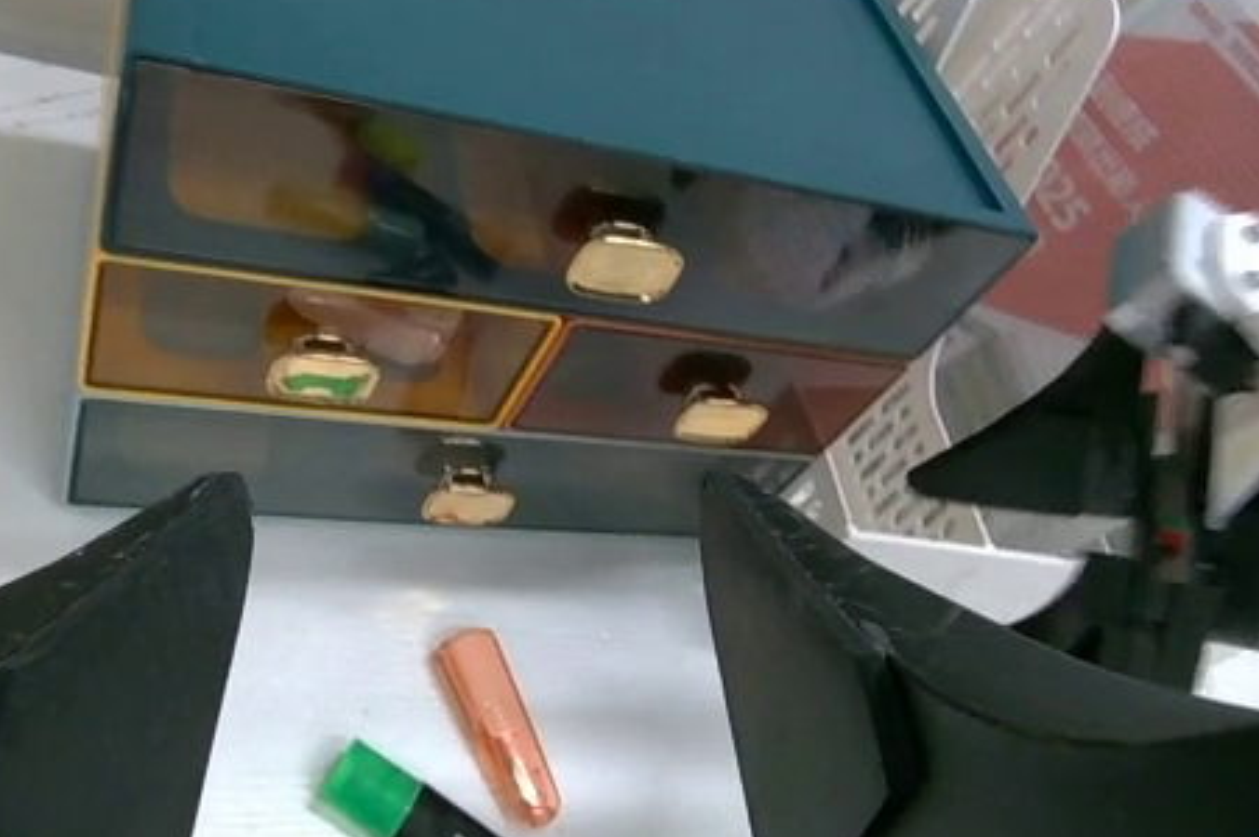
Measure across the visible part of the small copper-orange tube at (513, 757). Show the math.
Real span ≈ 8.3 cm
Opposite edges: (458, 633), (543, 824)
Span in the image = √((543 − 458)² + (824 − 633)²) = 209 px
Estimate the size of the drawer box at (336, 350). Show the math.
Real span ≈ 15.9 cm
Opposite edges: (91, 324), (529, 372)
Span in the image = √((529 − 91)² + (372 − 324)²) = 441 px
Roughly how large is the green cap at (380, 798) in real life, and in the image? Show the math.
Real span ≈ 3.2 cm
Opposite edges: (336, 768), (407, 817)
Span in the image = √((407 − 336)² + (817 − 768)²) = 86 px
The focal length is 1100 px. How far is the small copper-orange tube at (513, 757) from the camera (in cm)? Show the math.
Distance from the camera = focal length × real span / span in the image = 1100 × 8.3 / 209 = 43.7 cm
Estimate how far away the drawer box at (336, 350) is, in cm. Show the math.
Distance from the camera = focal length × real span / span in the image = 1100 × 15.9 / 441 = 39.7 cm
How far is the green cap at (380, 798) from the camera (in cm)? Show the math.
Distance from the camera = focal length × real span / span in the image = 1100 × 3.2 / 86 = 40.9 cm
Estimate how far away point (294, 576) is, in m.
0.468
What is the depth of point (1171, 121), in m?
0.534
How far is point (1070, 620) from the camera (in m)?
0.295
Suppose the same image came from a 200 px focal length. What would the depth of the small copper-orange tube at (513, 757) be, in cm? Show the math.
Distance from the camera = focal length × real span / span in the image = 200 × 8.3 / 209 = 7.9 cm
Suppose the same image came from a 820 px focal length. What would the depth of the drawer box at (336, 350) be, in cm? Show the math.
Distance from the camera = focal length × real span / span in the image = 820 × 15.9 / 441 = 29.6 cm
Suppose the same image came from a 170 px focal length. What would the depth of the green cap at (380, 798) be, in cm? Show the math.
Distance from the camera = focal length × real span / span in the image = 170 × 3.2 / 86 = 6.3 cm
